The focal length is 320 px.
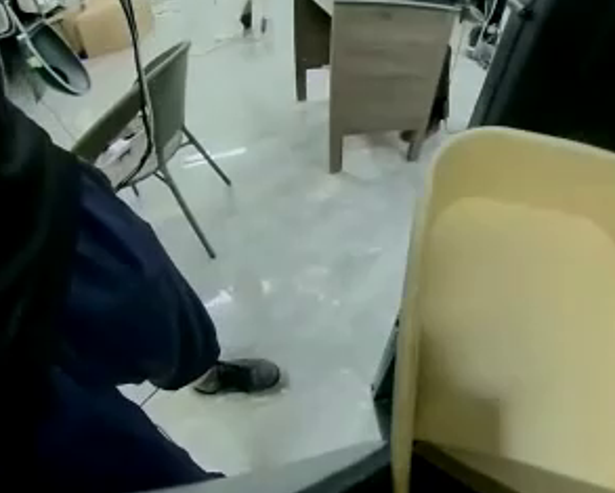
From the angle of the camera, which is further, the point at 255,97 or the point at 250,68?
the point at 250,68

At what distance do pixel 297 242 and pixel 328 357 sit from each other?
47.2 centimetres

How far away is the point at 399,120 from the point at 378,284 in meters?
0.735

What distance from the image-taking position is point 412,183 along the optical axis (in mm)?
1401

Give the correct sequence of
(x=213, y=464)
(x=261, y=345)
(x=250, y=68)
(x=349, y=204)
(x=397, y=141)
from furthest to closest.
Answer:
(x=250, y=68)
(x=397, y=141)
(x=349, y=204)
(x=261, y=345)
(x=213, y=464)

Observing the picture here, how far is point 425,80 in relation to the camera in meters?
1.177

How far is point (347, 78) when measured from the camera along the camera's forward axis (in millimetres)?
1131

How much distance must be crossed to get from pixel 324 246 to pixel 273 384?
53.9 cm

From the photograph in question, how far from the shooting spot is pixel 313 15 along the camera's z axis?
60.42 inches

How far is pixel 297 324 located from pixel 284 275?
7.66 inches

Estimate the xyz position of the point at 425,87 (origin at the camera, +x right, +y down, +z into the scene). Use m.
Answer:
(0.445, -0.678, 1.202)

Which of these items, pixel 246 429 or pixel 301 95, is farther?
pixel 301 95

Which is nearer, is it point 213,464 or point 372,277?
point 213,464

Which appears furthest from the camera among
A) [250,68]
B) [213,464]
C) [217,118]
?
[250,68]

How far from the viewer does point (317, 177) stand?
1.466 meters

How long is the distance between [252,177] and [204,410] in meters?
0.995

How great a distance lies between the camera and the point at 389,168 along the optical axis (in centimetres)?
147.4

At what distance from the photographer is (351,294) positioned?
107.3 cm

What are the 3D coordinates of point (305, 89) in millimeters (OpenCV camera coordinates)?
(-48, -938, 1882)

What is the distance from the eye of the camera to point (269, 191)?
143.0 centimetres

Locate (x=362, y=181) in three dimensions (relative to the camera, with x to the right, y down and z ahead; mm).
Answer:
(237, -298, 1428)

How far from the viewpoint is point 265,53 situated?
8.194 ft

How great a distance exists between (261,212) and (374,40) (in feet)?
2.549
